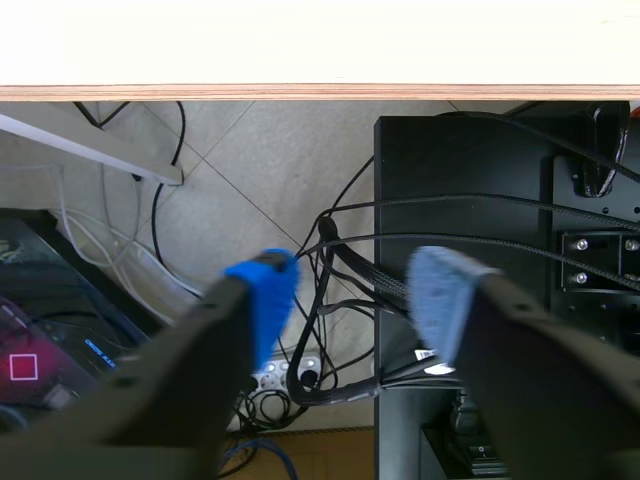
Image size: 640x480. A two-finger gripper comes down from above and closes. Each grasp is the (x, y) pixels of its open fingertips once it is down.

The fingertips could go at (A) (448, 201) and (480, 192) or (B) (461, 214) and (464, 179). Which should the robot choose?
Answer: B

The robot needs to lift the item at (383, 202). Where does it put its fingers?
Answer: [[463, 213], [465, 180]]

